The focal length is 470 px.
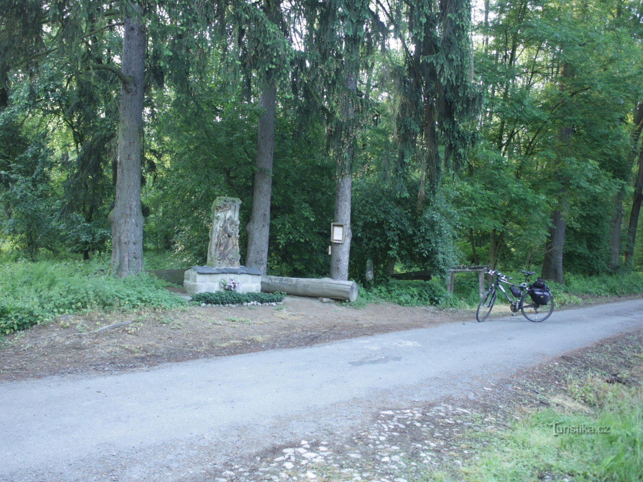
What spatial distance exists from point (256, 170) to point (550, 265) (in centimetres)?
1513

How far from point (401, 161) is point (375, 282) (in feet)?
15.4

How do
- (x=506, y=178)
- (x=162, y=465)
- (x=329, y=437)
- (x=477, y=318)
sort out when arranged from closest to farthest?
(x=162, y=465)
(x=329, y=437)
(x=477, y=318)
(x=506, y=178)

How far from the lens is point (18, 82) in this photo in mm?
14099

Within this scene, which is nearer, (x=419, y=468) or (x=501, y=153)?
(x=419, y=468)

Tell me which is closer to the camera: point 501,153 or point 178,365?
point 178,365

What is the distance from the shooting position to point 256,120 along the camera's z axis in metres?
14.4

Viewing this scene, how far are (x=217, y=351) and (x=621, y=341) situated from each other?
779 centimetres

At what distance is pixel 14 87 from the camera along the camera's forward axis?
15080 millimetres

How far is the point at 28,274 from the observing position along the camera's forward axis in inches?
370

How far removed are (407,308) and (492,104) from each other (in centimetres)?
841

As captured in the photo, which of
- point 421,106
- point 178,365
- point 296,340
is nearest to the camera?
point 178,365

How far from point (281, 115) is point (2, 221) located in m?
11.8

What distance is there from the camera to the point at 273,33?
9.62 m

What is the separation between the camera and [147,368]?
5.87 meters

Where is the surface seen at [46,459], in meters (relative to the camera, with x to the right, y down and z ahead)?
(-2.05, 1.63, 3.43)

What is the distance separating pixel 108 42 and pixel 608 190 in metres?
19.2

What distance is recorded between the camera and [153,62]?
40.6ft

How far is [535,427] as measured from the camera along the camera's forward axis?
4506mm

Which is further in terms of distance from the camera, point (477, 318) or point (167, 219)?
point (167, 219)

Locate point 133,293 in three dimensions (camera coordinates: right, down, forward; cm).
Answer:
(-362, 100, 887)

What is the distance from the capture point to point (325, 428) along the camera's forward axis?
4.24 m

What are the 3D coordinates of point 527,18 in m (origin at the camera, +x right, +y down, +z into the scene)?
(8.01, -8.69, 18.30)
